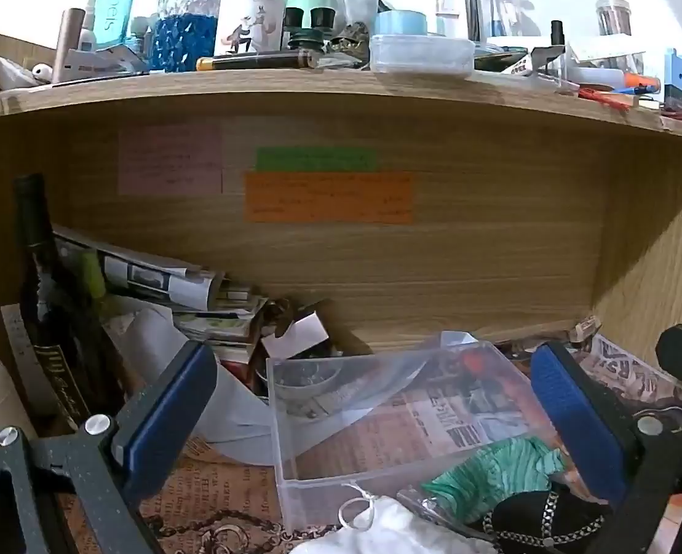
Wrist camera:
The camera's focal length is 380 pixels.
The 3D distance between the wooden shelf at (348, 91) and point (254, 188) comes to 25.1 centimetres.
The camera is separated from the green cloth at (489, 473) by 24.2 centimetres.
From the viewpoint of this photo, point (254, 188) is 43.7 centimetres away.
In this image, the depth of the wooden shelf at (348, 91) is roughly 21.0 centimetres.
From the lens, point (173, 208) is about 43.6 centimetres away.
